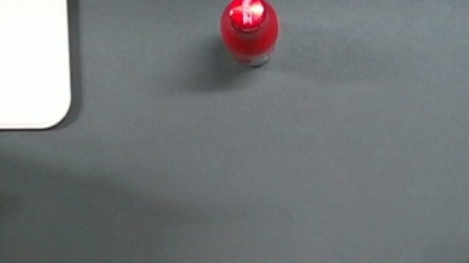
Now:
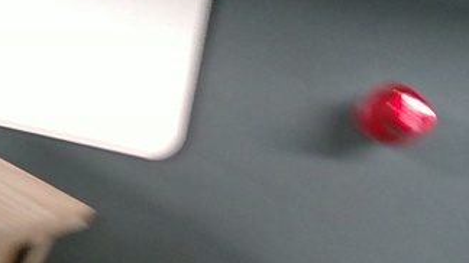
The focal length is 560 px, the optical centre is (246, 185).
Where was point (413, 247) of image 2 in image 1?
[312, 157]
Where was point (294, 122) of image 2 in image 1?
[174, 63]
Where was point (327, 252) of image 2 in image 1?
[234, 180]
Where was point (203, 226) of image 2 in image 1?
[112, 182]
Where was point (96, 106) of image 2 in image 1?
out of view
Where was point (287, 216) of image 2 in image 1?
[188, 154]
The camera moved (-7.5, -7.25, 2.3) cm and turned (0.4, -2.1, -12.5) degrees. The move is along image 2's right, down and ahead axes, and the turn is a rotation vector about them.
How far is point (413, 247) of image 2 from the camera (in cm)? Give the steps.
Same point in image 1: (312, 157)
Lens distortion: small
With the camera's turn undone = (312, 157) rotated by (-0.4, 2.1, 12.5) degrees = (337, 178)
Parallax in x = 337 - 413 = -76 px
Pixels from centre = 337 - 246 = 91 px
Depth = (focal length · move right - pixels from centre · move ahead) / parallax = (560 · (-7.5) - 91 · 2.3) / (-76) = (-4200 - 209.3) / (-76) = -4409.3 / (-76) = 58.0 cm
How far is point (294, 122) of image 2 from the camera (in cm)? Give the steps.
Same point in image 1: (174, 63)
Lens distortion: small
With the camera's turn undone = (174, 63) rotated by (-0.4, 2.1, 12.5) degrees = (222, 57)
Parallax in x = 222 - 294 = -72 px
Pixels from centre = 222 - 246 = -24 px
Depth = (focal length · move right - pixels from centre · move ahead) / parallax = (560 · (-7.5) - (-24) · 2.3) / (-72) = (-4200 - (-55.2)) / (-72) = -4144.8 / (-72) = 57.6 cm
